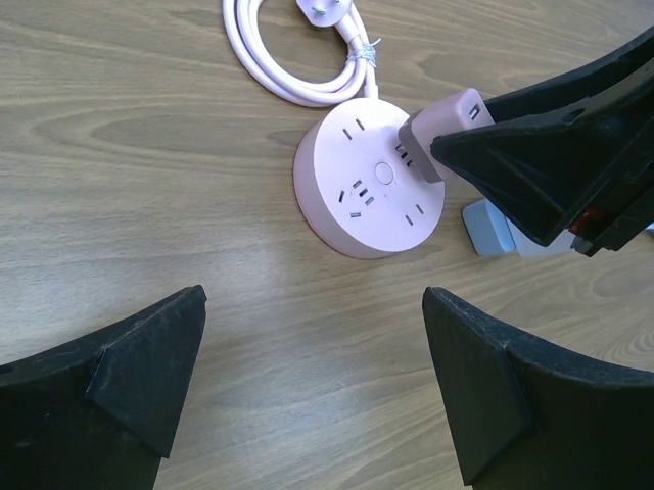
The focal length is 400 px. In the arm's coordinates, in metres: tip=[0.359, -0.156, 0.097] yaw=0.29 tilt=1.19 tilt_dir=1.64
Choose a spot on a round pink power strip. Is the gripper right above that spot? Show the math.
Round pink power strip: at (366, 201)
Spot straight below the gripper: (247, 312)
Error right in the picture ≈ 0.061 m
Error up in the picture ≈ 0.066 m
Picture right, in the arm's axes = (cos(yaw), sin(yaw)) = (cos(0.29), sin(0.29)) = (0.958, 0.286)
Picture up, in the arm's axes = (-sin(yaw), cos(yaw)) = (-0.286, 0.958)
Move = error right × picture right + error up × picture up = 0.061 × (0.958, 0.286) + 0.066 × (-0.286, 0.958) = (0.040, 0.081) m
New position = tip + move = (0.359, -0.156) + (0.040, 0.081) = (0.399, -0.075) m
Length of the move = √(0.040² + 0.081²) = 0.090 m
Lined up (within 0.02 m)? 0.090 ≥ 0.02, so no
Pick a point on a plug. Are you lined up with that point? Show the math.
Plug: at (332, 15)
Spot straight below the gripper: (247, 312)
Error right in the picture ≈ 0.039 m
Error up in the picture ≈ 0.192 m
Picture right, in the arm's axes = (cos(yaw), sin(yaw)) = (cos(0.29), sin(0.29)) = (0.958, 0.286)
Picture up, in the arm's axes = (-sin(yaw), cos(yaw)) = (-0.286, 0.958)
Move = error right × picture right + error up × picture up = 0.039 × (0.958, 0.286) + 0.192 × (-0.286, 0.958) = (-0.018, 0.195) m
New position = tip + move = (0.359, -0.156) + (-0.018, 0.195) = (0.341, 0.039) m
Length of the move = √((-0.018)² + 0.195²) = 0.196 m
Lined up (within 0.02 m)? 0.196 ≥ 0.02, so no
